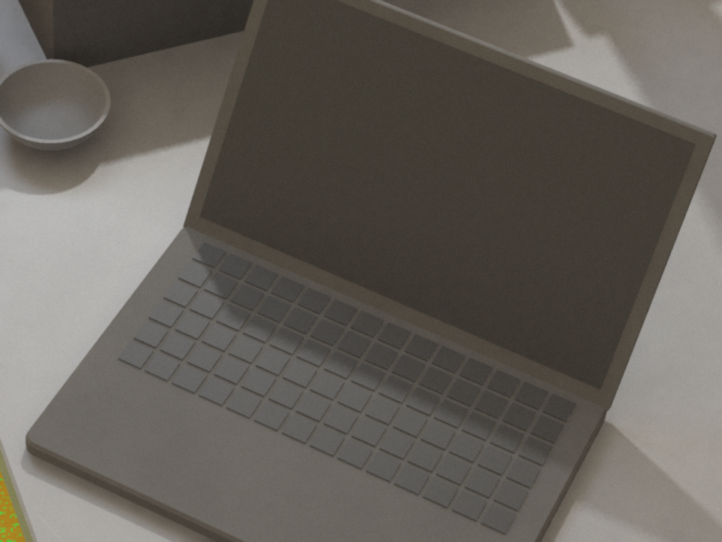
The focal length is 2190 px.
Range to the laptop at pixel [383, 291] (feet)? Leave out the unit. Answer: 4.6
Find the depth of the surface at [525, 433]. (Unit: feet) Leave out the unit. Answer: 4.4
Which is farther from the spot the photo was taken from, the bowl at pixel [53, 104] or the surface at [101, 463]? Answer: bowl at pixel [53, 104]
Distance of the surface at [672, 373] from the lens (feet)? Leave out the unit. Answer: 4.6
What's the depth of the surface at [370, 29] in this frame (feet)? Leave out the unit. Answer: 4.5
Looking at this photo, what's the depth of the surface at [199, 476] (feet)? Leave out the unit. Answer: 4.3
